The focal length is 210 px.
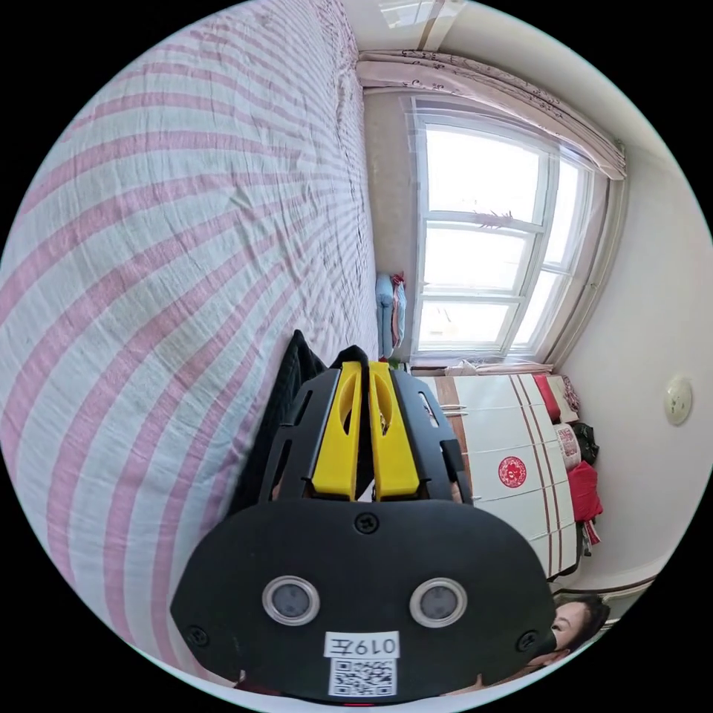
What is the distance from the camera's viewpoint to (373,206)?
54.88 inches

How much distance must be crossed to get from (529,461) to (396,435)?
243.2cm

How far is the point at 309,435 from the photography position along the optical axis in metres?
0.08

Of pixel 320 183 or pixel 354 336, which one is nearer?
pixel 320 183

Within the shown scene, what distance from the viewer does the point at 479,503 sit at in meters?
1.40

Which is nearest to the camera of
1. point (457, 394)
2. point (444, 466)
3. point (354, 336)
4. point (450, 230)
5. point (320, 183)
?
point (444, 466)

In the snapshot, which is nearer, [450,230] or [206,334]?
[206,334]

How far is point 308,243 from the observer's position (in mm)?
304

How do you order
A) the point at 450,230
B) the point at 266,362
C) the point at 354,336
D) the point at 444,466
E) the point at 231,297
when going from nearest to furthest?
the point at 444,466
the point at 231,297
the point at 266,362
the point at 354,336
the point at 450,230

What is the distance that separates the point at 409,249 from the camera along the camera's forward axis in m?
1.67

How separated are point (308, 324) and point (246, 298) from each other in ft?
0.52

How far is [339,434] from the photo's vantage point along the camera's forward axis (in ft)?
0.26

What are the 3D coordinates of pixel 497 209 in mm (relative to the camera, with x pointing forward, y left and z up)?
(1392, -1283, 1403)

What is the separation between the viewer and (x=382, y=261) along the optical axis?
1735 mm

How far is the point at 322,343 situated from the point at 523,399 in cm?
264.8

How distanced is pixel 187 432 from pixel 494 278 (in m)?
2.73

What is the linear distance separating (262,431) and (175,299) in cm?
13.7

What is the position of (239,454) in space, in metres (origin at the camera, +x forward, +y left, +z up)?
(0.148, 0.101, -0.079)

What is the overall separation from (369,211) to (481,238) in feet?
4.32

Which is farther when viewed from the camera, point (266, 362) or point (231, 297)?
point (266, 362)

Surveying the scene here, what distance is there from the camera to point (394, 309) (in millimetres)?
1560

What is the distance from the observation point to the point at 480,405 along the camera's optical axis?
2079 mm

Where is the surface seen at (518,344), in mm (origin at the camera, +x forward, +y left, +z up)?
(2627, -2407, 245)
